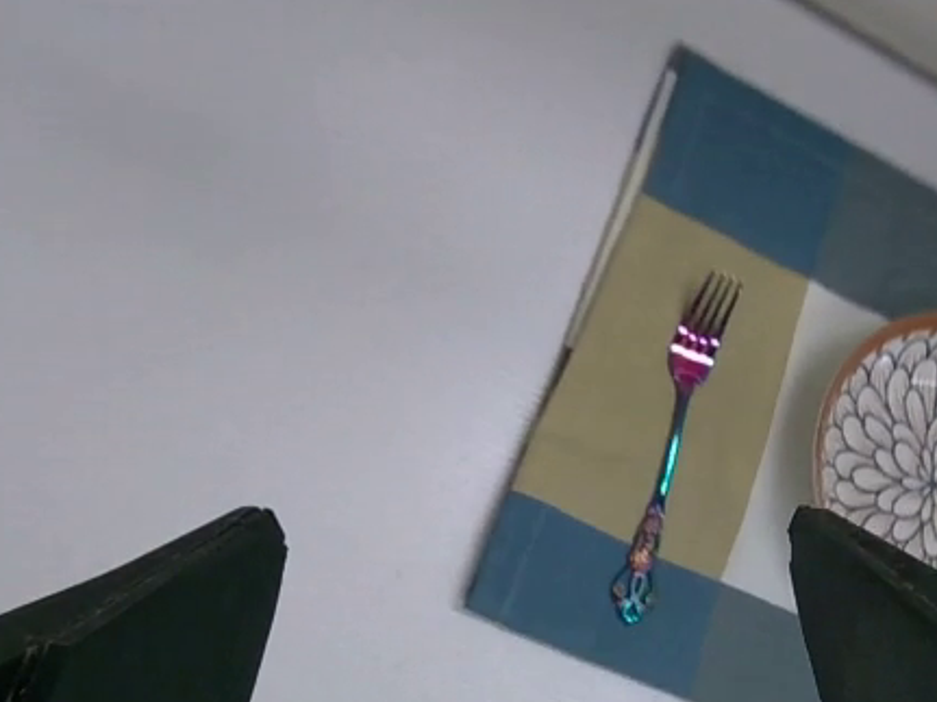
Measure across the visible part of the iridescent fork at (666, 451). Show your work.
Real size ≈ 20.9 cm
Edges: (619, 619), (717, 274)
Size in the image = √((717 − 619)² + (619 − 274)²) = 359 px
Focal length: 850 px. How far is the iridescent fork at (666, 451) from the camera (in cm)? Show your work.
Distance = focal length × real size ÷ size in the image = 850 × 20.9 ÷ 359 = 49.5 cm
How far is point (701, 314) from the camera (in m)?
0.499
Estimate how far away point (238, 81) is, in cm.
45.1
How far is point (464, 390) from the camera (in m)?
0.457
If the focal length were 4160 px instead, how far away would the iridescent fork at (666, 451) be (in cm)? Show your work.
Distance = focal length × real size ÷ size in the image = 4160 × 20.9 ÷ 359 = 242.2 cm
